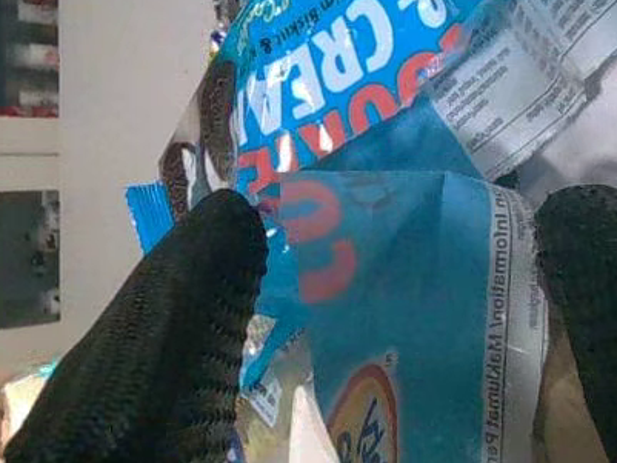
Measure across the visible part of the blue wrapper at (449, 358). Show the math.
Physical span ≈ 3.9 cm
Edge pixels: (310, 358), (543, 358)
Span in the image = 543 - 310 = 233 px
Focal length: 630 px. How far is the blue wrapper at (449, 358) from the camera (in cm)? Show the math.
Distance from the camera = focal length * physical span / span in the image = 630 * 3.9 / 233 = 10.5 cm
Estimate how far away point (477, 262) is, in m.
0.106
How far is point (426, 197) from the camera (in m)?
0.107
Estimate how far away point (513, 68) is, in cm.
11.7
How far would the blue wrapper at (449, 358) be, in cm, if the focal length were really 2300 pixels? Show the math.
Distance from the camera = focal length * physical span / span in the image = 2300 * 3.9 / 233 = 38.5 cm
